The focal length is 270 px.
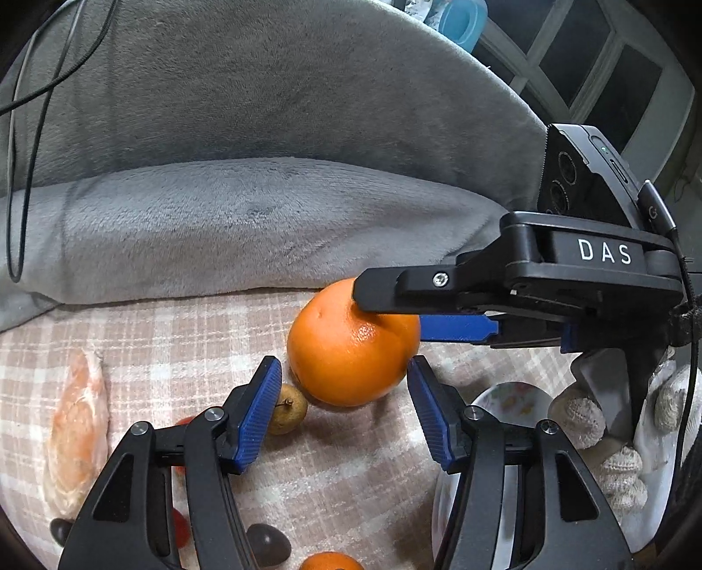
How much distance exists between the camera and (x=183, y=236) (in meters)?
0.122

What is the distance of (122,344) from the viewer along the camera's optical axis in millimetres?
116

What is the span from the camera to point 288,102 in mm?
129

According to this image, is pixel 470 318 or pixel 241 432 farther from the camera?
pixel 470 318

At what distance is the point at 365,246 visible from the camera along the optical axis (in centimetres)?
19.4

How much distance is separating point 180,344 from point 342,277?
11.7 centimetres

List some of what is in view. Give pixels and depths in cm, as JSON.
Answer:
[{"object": "small brown fruit", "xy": [288, 410], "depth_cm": 11.8}, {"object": "grey blanket", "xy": [263, 219], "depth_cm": 14.2}, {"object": "floral plate", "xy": [505, 395], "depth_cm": 15.9}, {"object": "large orange", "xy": [351, 351], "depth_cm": 11.1}]

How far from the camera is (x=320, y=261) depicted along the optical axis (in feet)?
0.580

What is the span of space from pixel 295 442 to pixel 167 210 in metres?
0.140

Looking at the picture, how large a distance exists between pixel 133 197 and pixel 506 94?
0.940ft

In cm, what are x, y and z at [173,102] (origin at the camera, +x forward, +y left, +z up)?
(9.8, 9.6, 10.5)

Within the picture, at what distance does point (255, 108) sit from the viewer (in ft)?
0.407

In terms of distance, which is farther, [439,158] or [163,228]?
[439,158]

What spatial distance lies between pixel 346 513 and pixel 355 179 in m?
0.207

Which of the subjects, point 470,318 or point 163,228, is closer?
point 163,228

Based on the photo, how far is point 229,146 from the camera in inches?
5.44

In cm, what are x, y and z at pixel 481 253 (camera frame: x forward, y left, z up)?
(7.2, -4.0, 1.1)

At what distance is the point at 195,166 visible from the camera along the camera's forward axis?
124 mm
